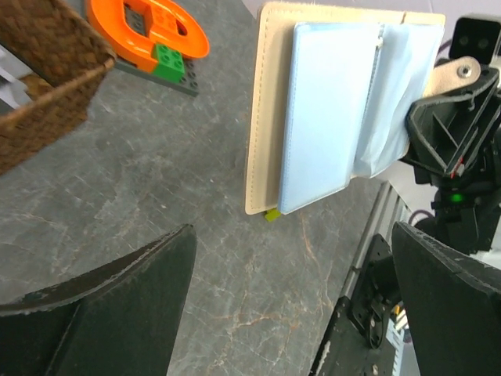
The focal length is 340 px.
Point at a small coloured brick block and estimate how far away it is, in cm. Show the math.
Location: (171, 70)
Opposite edges: (154, 57), (184, 70)
Size in pixels = sqrt((184 - 154)**2 + (70 - 57)**2) = 33 px
Physical size ~ 3.4 cm
Distance from the camera = focal length * physical size / size in pixels = 340 * 3.4 / 33 = 35.0 cm
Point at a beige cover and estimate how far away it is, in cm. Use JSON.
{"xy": [276, 23], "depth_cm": 13.5}
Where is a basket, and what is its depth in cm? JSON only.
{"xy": [39, 29], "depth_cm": 26.1}
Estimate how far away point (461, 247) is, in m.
0.396
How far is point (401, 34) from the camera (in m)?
0.185
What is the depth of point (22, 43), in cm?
27.3
